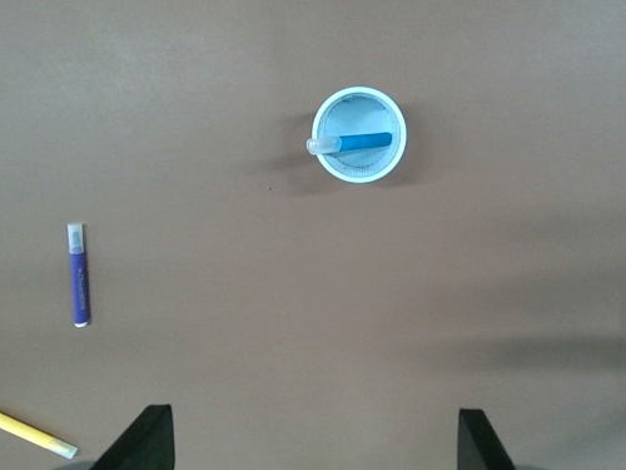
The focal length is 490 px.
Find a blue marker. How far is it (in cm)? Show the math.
Position in the image: (80, 301)
Opposite edges: (75, 223), (82, 327)
Span in the image = √((82 − 75)² + (327 − 223)²) = 104 px
Physical span ≈ 13.2 cm
Distance from the camera = focal length × physical span ÷ span in the image = 490 × 13.2 ÷ 104 = 62.2 cm
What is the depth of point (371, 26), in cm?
52.7
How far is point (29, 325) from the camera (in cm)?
61.7
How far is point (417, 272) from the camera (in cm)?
59.5
